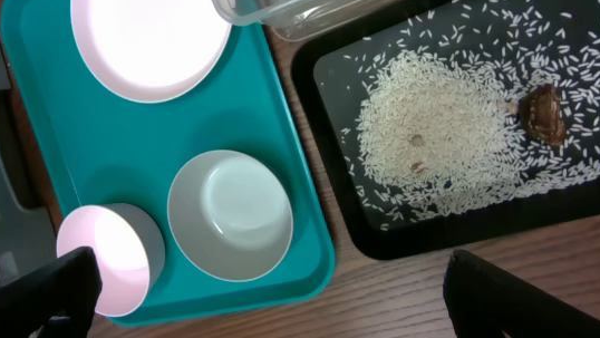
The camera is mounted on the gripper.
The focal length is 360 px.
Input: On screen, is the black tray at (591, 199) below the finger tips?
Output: No.
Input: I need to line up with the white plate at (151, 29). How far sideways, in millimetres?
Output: Left by 123 millimetres.
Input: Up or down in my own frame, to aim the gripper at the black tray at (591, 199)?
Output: Down.
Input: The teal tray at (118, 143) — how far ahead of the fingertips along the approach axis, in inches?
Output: Approx. 11.5 inches.
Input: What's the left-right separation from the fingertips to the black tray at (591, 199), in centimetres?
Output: Right by 23.6 centimetres.
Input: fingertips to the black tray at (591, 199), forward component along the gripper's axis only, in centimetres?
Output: Approx. 15.0 centimetres.
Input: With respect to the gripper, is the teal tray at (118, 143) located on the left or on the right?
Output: Left.
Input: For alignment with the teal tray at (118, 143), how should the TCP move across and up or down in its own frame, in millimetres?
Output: Left by 171 millimetres and down by 104 millimetres.
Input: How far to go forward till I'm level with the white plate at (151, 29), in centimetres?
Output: Approx. 30.6 centimetres.
